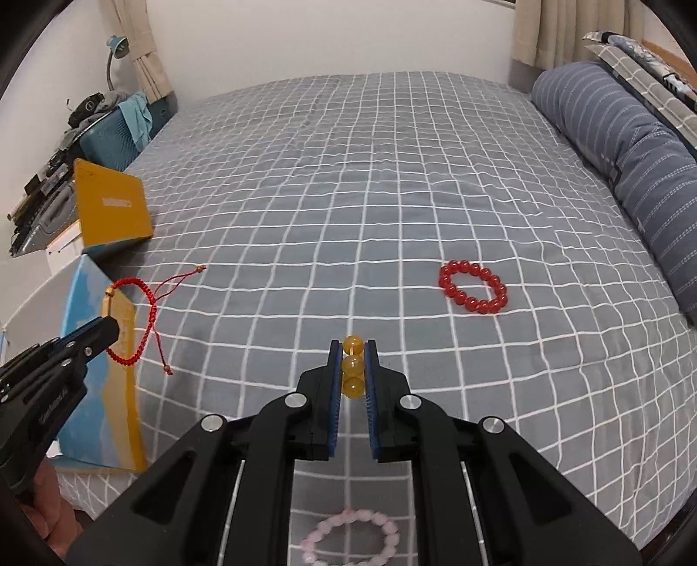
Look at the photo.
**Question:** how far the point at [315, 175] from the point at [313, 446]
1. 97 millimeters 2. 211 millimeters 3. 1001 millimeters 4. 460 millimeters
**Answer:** 4

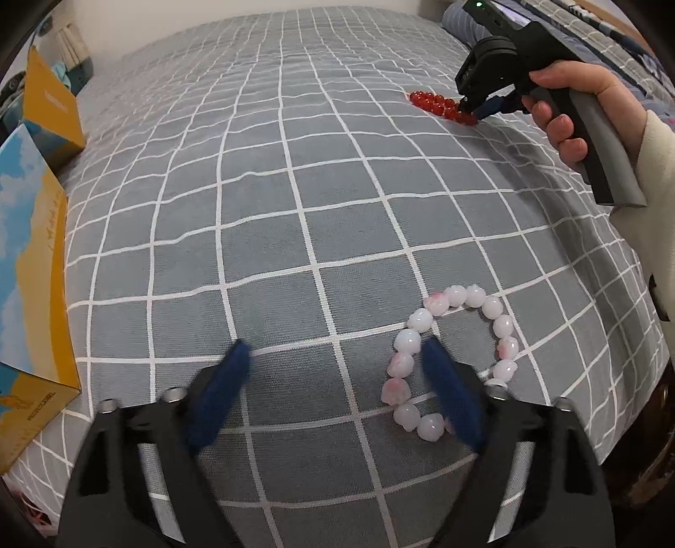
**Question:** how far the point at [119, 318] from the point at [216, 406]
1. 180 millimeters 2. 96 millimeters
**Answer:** 2

